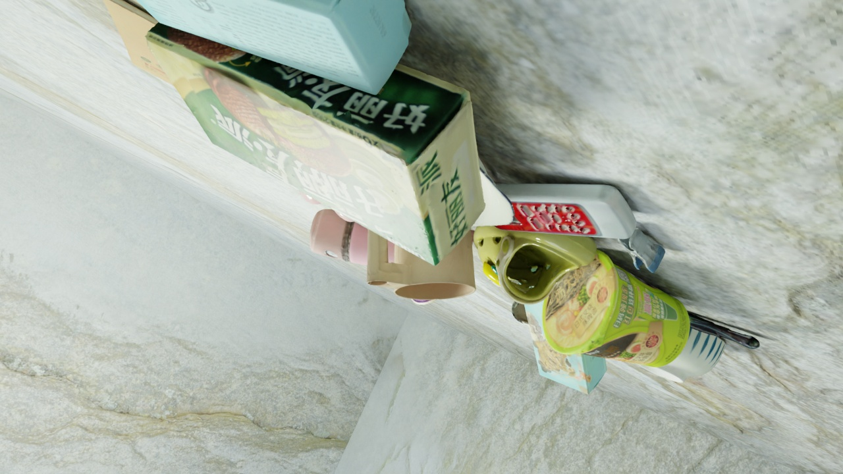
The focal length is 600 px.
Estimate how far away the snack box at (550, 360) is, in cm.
75.4
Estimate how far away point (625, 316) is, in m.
0.581
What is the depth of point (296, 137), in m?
0.386
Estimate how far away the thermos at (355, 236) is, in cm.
75.5
